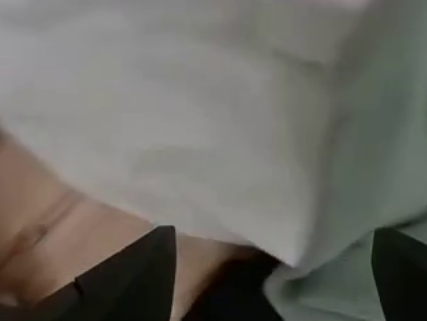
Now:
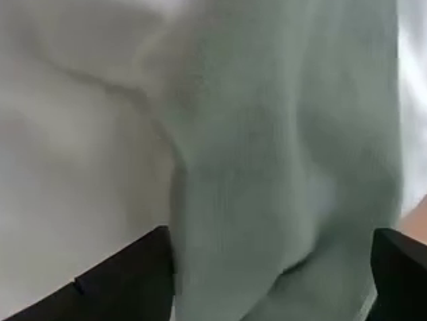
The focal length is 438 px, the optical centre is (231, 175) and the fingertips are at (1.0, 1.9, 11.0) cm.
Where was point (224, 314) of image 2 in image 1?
[344, 235]
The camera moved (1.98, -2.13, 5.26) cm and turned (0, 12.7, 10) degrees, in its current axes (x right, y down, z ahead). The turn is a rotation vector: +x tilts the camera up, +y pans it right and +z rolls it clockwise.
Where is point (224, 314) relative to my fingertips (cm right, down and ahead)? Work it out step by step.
Match in image 1: (344, 235)
Lens distortion: small
Corrected for the turn = (344, 235) rotated by (0, -12.7, -10) degrees = (253, 221)
Parallax in y = 221 - 314 = -93 px
Pixels from centre = 221 - 175 = 46 px
Depth = (focal length * move down - pixels from centre * move ahead) / parallax = (438 * (-2.13) - 46 * 5.26) / (-93) = (-932.94 - 241.96) / (-93) = -1174.9 / (-93) = 12.6 cm
Right of the camera = (x - centre x) * depth / focal length = (224 - 231) * 12.6 / 438 = -0.2 cm
Down from the camera = (y - centre y) * depth / focal length = (314 - 175) * 12.6 / 438 = 4.0 cm
Offset = (right, down, depth) - fingertips = (-0.2, 4.0, 12.6) - (1.0, 1.9, 11.0) = (-1.2, 2.1, 1.6) cm
Is that point where the fingertips would close? no
